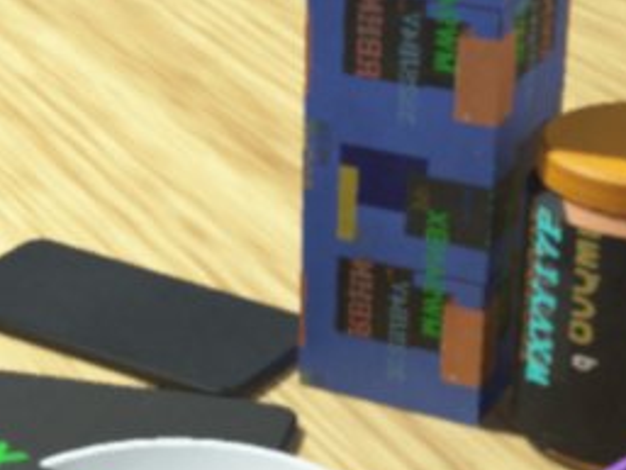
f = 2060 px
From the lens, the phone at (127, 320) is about 859 mm away.
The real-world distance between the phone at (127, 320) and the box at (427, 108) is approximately 178 mm.
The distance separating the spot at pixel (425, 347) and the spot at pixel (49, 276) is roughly 189 mm.
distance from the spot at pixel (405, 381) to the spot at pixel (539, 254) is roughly 85 mm
